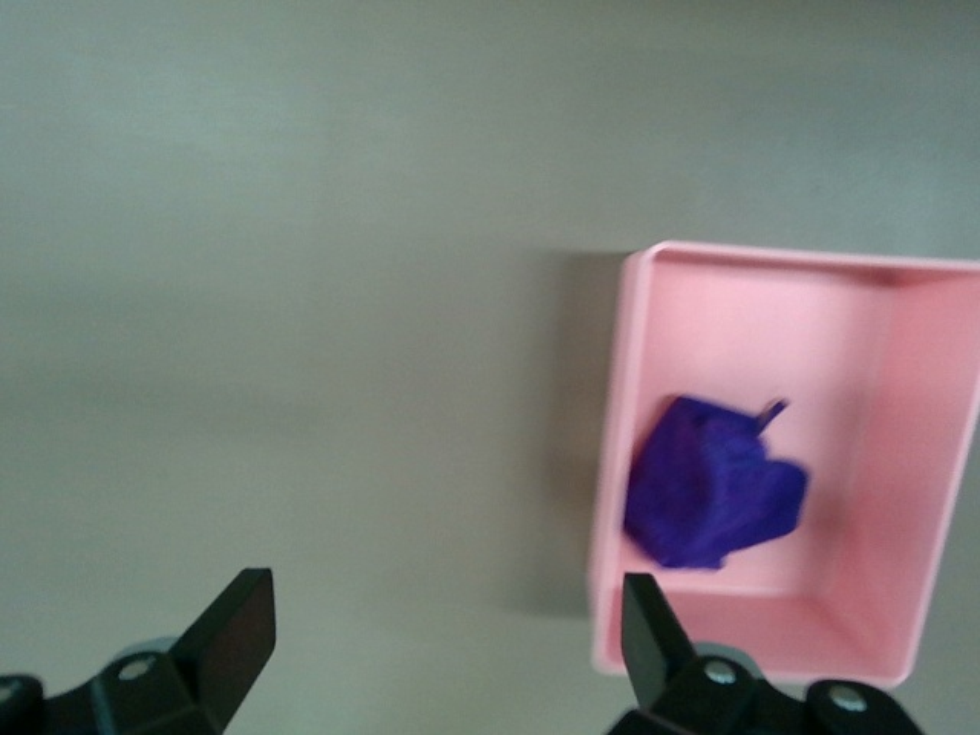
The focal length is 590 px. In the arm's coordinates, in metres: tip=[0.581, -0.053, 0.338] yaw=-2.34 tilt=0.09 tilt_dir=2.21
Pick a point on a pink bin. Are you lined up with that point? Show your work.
Pink bin: at (613, 460)
Going straight down, the gripper lands at: (482, 358)
Offset right in the picture: about 0.101 m
Offset up in the picture: about -0.068 m
Picture right, in the arm's axes = (cos(yaw), sin(yaw)) = (cos(-2.34), sin(-2.34)) = (-0.696, -0.718)
Picture up, in the arm's axes = (-sin(yaw), cos(yaw)) = (0.718, -0.696)
Move = offset right * picture right + offset up * picture up = 0.101 * (-0.696, -0.718) + (-0.068) * (0.718, -0.696) = (-0.119, -0.025) m
Target = tip + move = (0.581, -0.053) + (-0.119, -0.025) = (0.462, -0.078) m
Distance to move = sqrt((-0.119)^2 + (-0.025)^2) = 0.122 m
Lined up (within 0.02 m)? 0.122 >= 0.02, so no
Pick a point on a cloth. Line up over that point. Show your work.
Cloth: at (715, 483)
Going straight down, the gripper lands at: (482, 358)
Offset right in the picture: about 0.184 m
Offset up in the picture: about -0.092 m
Picture right, in the arm's axes = (cos(yaw), sin(yaw)) = (cos(-2.34), sin(-2.34)) = (-0.696, -0.718)
Picture up, in the arm's axes = (-sin(yaw), cos(yaw)) = (0.718, -0.696)
Move = offset right * picture right + offset up * picture up = 0.184 * (-0.696, -0.718) + (-0.092) * (0.718, -0.696) = (-0.194, -0.068) m
Target = tip + move = (0.581, -0.053) + (-0.194, -0.068) = (0.387, -0.121) m
Distance to move = sqrt((-0.194)^2 + (-0.068)^2) = 0.206 m
Lined up before the move (within 0.02 m)? 0.206 >= 0.02, so no
